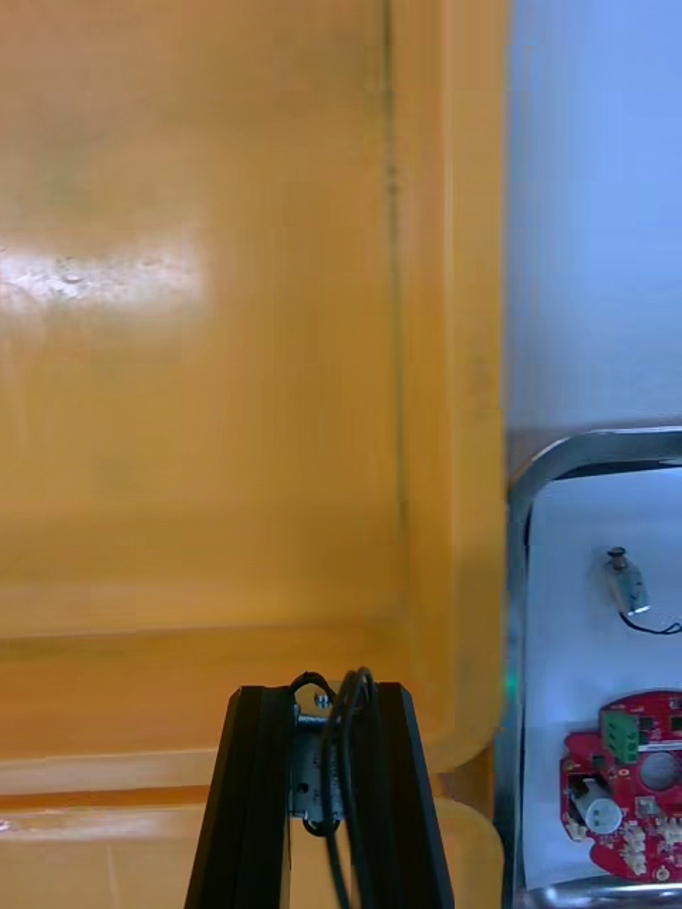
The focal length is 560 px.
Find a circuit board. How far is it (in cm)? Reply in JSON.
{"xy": [625, 784], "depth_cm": 25.1}
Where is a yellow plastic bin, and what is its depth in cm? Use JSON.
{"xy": [249, 335], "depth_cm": 21.6}
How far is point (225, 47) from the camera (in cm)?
19.3
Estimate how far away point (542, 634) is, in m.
0.243
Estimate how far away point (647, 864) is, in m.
0.253
